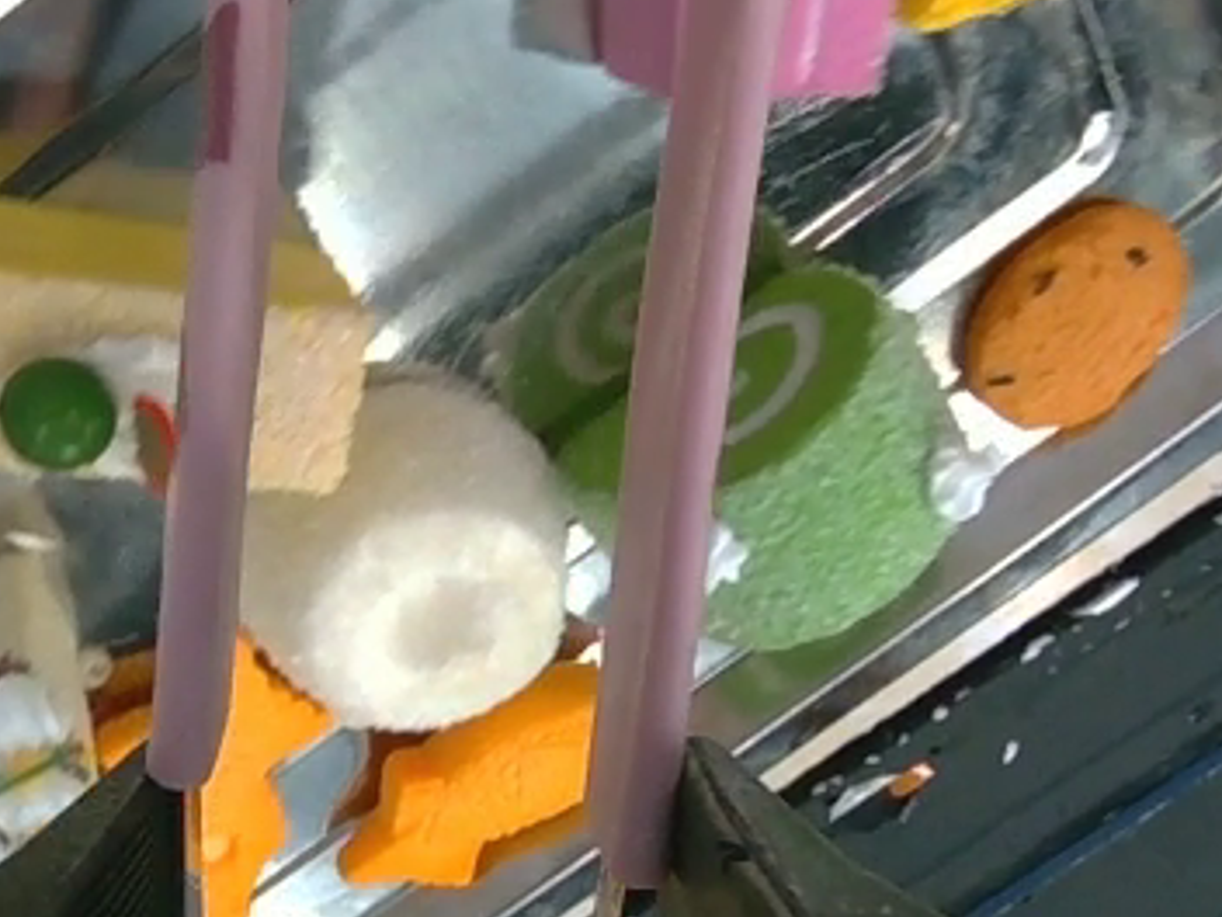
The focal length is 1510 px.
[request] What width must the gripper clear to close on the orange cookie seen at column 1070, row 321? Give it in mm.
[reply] Around 43 mm across.
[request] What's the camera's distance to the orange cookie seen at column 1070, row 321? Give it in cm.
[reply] Around 26.3 cm.
